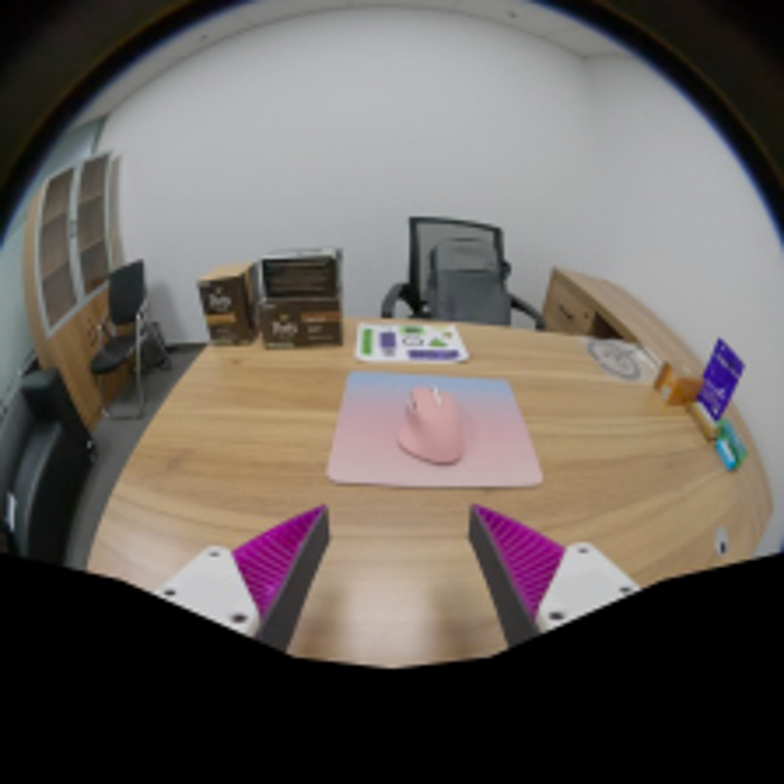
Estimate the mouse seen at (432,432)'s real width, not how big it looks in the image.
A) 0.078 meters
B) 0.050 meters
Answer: A) 0.078 meters
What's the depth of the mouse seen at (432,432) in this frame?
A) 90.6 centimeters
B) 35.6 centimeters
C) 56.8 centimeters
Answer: B) 35.6 centimeters
